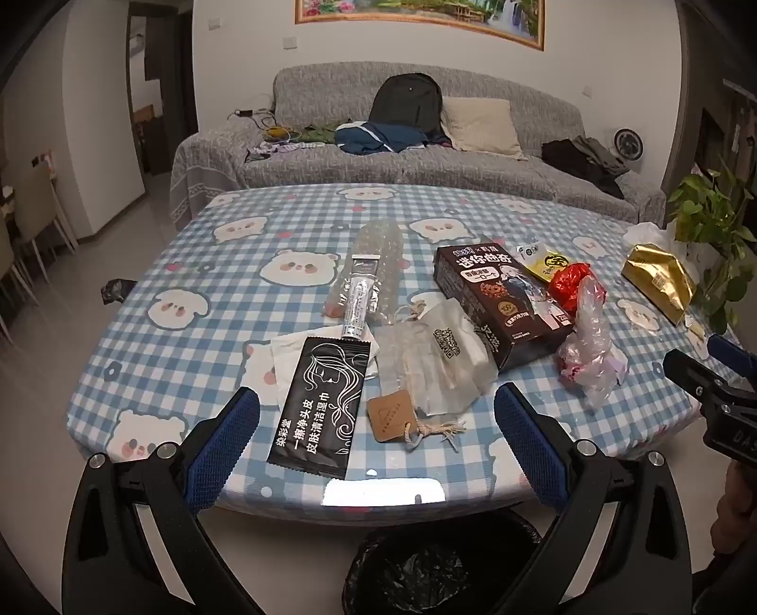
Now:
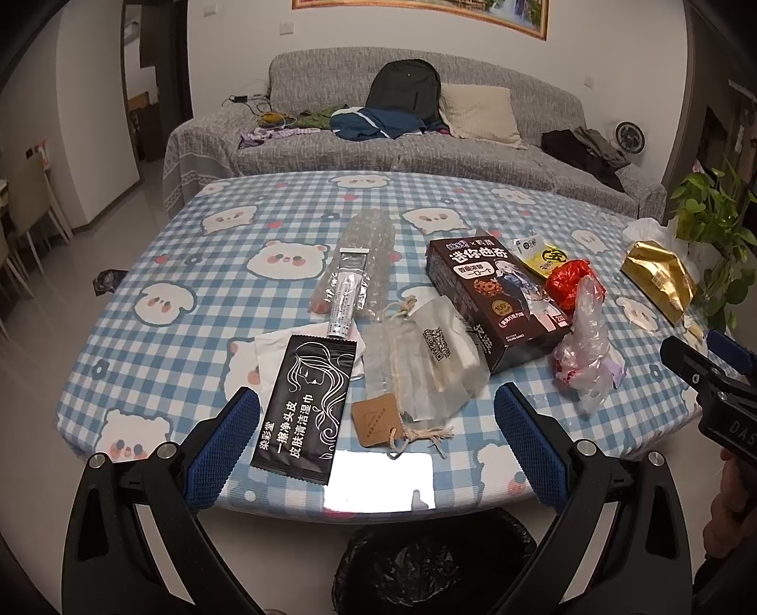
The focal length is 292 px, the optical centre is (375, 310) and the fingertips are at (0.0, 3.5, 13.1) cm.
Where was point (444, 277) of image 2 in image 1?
[452, 282]
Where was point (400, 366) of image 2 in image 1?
[412, 364]
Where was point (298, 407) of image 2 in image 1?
[315, 405]
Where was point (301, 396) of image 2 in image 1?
[317, 394]
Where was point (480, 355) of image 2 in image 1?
[488, 353]
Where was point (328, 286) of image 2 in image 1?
[341, 291]
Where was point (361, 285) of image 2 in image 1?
[373, 290]
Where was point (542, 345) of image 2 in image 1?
[547, 343]
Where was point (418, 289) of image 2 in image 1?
[426, 294]
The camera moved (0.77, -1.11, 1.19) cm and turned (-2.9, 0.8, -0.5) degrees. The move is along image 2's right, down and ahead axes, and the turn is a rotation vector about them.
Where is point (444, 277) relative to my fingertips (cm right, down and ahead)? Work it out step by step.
In image 1: (452, 282)
Lens distortion: small
With the camera's turn undone = (452, 282) rotated by (2.9, -0.8, 0.5) degrees = (448, 268)
Shift in y = 268 - 277 = -9 px, too small to triangulate
Depth by eye ≈ 29.3 cm
Right of the camera ≈ 7.1 cm
Down from the camera ≈ -3.4 cm
From the fingertips = (right, down, depth) - fingertips = (7.1, -3.4, 29.3) - (0.0, 3.5, 13.1) = (7.1, -6.9, 16.2) cm
Between the fingers? no
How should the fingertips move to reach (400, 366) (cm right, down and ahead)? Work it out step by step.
In image 1: (412, 364)
Lens distortion: small
With the camera's turn undone = (412, 364) rotated by (2.9, -0.8, 0.5) degrees = (407, 349)
Shift in y = 349 - 366 = -17 px
Pixels from centre = 349 - 310 = 39 px
Depth = (focal length * move down - pixels from centre * move ahead) / shift = (292 * (-1.11) - 39 * 1.19) / (-17) = (-324.12 - 46.41) / (-17) = -370.53 / (-17) = 21.8 cm
Right of the camera = (x - centre x) * depth / focal length = (400 - 375) * 21.8 / 292 = 1.9 cm
Down from the camera = (y - centre y) * depth / focal length = (366 - 310) * 21.8 / 292 = 4.2 cm
From the fingertips = (right, down, depth) - fingertips = (1.9, 4.2, 21.8) - (0.0, 3.5, 13.1) = (1.9, 0.7, 8.7) cm
Between the fingers? no
